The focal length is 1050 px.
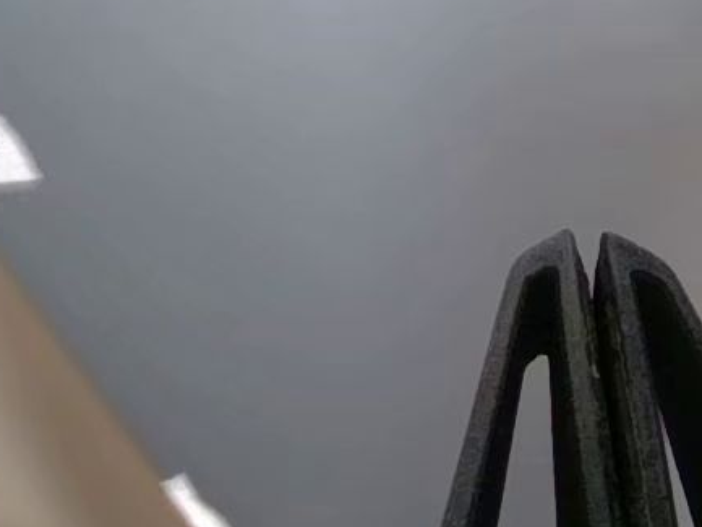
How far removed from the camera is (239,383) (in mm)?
338

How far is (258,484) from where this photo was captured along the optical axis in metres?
0.372

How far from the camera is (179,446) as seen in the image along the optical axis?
37.8 cm

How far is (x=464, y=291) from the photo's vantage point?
0.264 metres
